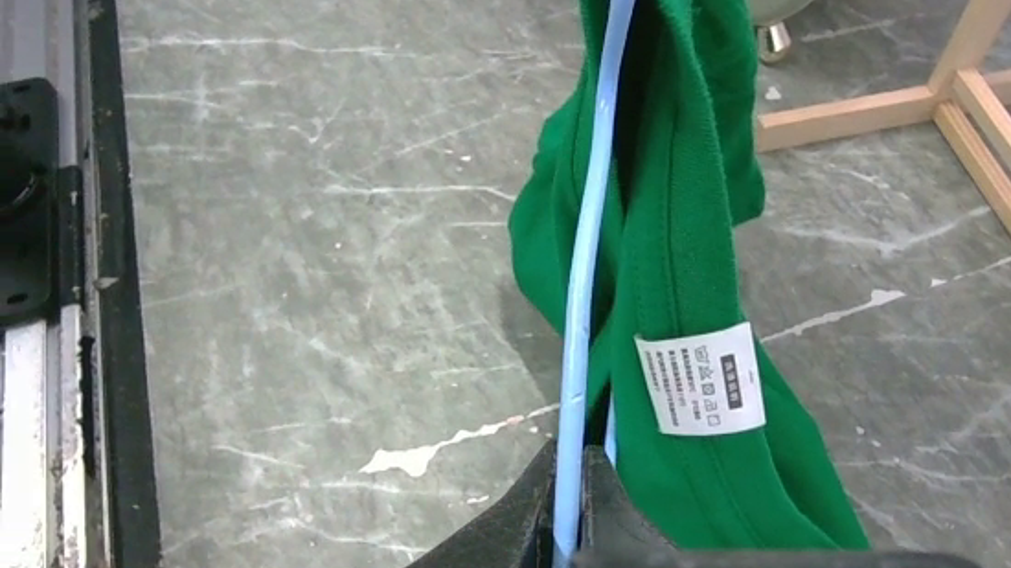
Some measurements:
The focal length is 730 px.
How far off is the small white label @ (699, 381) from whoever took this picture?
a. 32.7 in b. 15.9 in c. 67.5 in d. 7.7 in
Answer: d. 7.7 in
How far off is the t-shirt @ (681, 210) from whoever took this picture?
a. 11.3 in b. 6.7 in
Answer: b. 6.7 in
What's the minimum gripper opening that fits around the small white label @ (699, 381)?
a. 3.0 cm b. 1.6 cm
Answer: a. 3.0 cm
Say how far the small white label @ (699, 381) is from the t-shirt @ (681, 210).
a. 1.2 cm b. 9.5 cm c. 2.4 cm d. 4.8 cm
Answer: d. 4.8 cm
